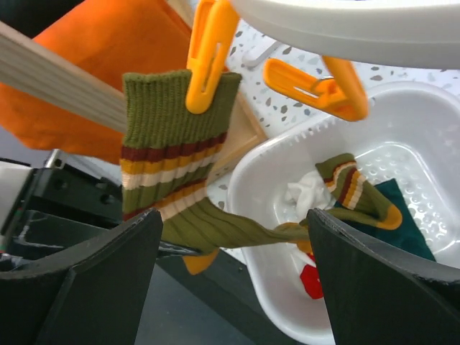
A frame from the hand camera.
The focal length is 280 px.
What's the approach-axis offset to the orange clip seen at 208,50 from the fingertips (metres)? Number only.

0.073

How far does the orange clip seen at 208,50 sit to either side of the jaws (metres)? Number only. Positive means right.

-0.014

